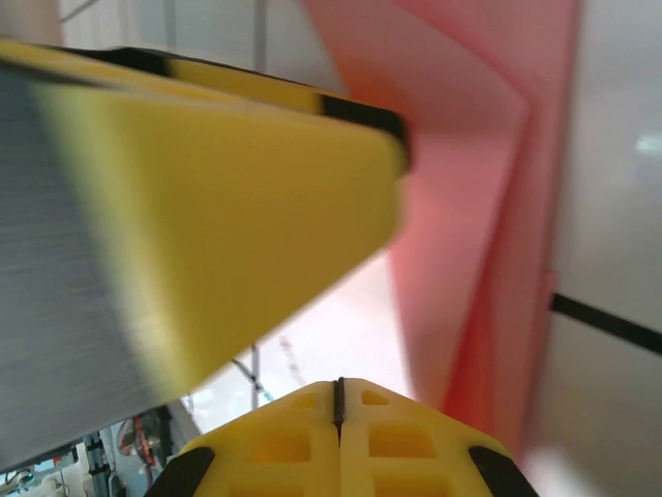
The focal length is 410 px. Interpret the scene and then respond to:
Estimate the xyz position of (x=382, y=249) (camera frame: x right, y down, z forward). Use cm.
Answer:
(0.8, -0.1, 6.2)

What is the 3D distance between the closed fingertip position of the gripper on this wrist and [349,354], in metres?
0.048

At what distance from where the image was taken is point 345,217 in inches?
2.24

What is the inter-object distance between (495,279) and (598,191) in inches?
1.10

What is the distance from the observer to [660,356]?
0.229ft

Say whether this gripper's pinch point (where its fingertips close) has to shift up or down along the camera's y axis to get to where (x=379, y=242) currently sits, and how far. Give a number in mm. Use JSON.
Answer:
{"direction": "up", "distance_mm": 36}

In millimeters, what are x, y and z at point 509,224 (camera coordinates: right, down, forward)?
(39, -6, 88)

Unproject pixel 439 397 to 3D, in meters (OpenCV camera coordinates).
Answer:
(0.030, 0.039, 0.111)

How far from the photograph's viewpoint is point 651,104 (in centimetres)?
6.6

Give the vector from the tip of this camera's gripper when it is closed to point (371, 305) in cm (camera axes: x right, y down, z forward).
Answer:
(1.1, -1.8, 3.4)

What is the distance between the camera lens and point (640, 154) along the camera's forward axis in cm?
6.8

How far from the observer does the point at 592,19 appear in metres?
0.070

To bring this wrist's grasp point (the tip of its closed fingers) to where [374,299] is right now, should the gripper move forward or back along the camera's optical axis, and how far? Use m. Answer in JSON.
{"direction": "forward", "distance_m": 0.033}

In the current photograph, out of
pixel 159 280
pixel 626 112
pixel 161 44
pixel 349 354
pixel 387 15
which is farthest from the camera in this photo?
pixel 161 44

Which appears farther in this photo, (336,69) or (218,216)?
(336,69)

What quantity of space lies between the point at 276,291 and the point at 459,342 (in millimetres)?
66

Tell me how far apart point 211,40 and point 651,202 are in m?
0.183

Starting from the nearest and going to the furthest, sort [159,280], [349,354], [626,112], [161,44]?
[159,280] → [626,112] → [349,354] → [161,44]

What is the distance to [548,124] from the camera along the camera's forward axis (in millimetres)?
78

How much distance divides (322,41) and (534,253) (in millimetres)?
90

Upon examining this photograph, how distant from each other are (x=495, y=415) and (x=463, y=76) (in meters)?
0.080

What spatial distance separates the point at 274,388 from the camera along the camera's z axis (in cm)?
18.9

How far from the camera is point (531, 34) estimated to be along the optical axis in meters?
0.078

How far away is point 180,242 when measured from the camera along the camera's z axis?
45mm

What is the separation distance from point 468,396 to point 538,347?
2.5cm

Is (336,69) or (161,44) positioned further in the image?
(161,44)

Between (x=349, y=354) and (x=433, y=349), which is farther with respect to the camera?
(x=349, y=354)
